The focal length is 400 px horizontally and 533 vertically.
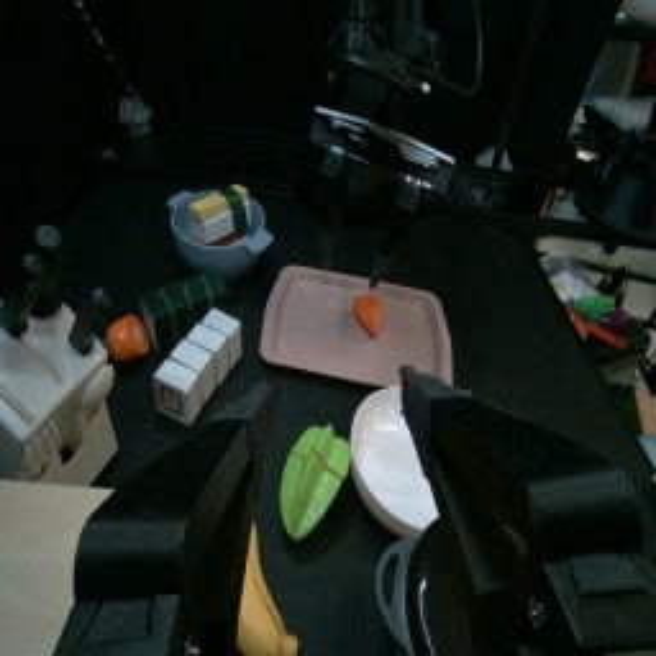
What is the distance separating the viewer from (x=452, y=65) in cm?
79.7

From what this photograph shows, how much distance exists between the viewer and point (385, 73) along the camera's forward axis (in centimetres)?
34.8

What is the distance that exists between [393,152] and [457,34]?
55.3 centimetres

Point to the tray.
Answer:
(295, 303)

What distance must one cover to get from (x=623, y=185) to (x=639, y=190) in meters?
0.026

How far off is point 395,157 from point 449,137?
58.2cm

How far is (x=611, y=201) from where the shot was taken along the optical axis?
2.433ft

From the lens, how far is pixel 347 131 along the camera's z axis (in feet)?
1.193

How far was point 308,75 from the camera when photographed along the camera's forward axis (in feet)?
2.657

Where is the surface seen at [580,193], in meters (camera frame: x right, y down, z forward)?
(0.504, -0.207, 0.799)

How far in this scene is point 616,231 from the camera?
752 millimetres

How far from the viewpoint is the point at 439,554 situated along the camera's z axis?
0.838ft

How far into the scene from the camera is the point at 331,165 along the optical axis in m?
0.367

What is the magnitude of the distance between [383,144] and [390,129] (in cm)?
1.2

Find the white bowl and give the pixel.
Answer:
(411, 457)

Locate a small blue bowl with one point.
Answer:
[219, 262]

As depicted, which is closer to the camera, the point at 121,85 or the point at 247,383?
the point at 247,383

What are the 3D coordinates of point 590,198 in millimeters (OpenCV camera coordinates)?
(510, -194, 777)
